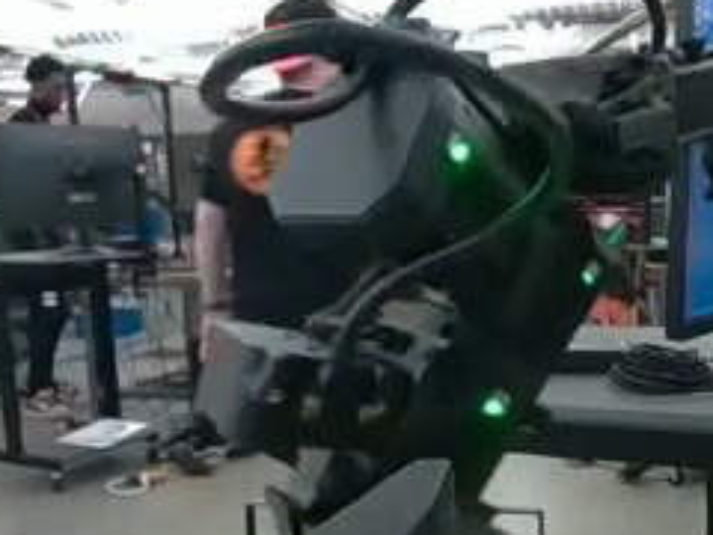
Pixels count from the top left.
Measured from the camera, the point at <423, 164> is 0.29 m away.
Comparing the point at <592, 218> and the point at <1, 453>, the more distant object is the point at <1, 453>.
Looking at the point at <610, 120> and the point at <150, 57>, the one further back is the point at <150, 57>.
Relative to the camera, the point at <105, 144> sits at a depth of 4.58 m.
Measured from the camera, the point at <583, 497> is 3.79 m away.
